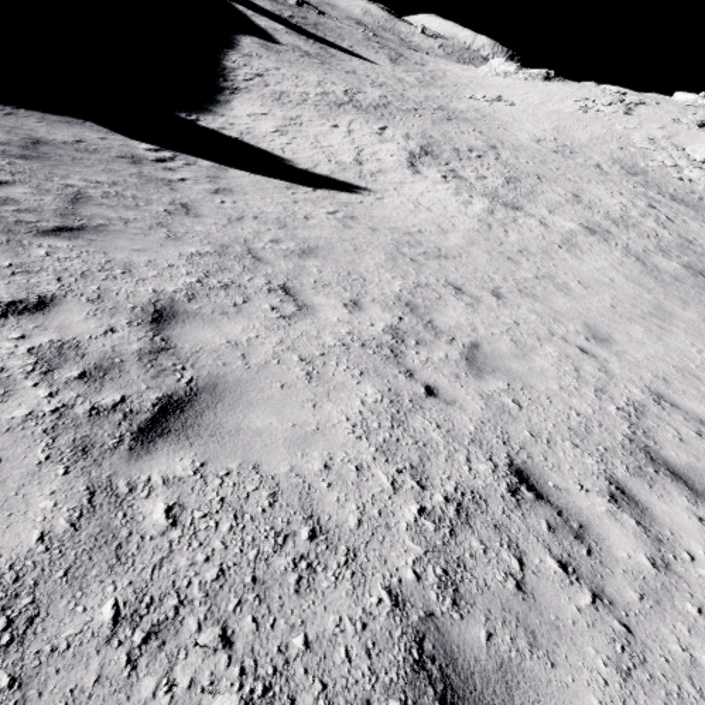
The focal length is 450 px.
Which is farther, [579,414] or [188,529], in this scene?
[579,414]

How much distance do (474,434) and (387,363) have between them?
1.37 metres

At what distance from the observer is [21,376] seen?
10.9ft

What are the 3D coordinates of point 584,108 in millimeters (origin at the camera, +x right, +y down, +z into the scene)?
(25097, -26538, 46767)

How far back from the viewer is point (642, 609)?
3.25m

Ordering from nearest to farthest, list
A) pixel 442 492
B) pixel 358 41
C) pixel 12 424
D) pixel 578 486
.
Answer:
pixel 12 424
pixel 442 492
pixel 578 486
pixel 358 41

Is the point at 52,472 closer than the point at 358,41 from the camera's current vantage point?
Yes

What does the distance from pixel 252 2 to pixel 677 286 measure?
6469 centimetres

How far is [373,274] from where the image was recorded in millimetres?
8759

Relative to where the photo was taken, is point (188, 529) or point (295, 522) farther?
point (295, 522)

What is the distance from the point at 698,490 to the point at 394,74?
58582 mm

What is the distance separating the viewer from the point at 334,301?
22.9 feet

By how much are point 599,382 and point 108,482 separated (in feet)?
21.4

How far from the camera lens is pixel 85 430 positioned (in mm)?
3061

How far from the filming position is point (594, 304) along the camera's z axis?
35.6 ft

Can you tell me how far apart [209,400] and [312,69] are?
39.3 metres

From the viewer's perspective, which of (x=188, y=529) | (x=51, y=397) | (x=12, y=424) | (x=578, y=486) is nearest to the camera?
(x=188, y=529)

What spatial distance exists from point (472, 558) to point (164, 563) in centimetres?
194

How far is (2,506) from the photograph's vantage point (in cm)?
241

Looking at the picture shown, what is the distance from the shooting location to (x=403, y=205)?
1604cm

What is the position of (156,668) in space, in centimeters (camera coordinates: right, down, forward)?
(-83, 133, 204)

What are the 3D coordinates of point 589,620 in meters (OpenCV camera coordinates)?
(1.51, 1.69, 3.02)

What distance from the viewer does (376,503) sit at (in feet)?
10.9
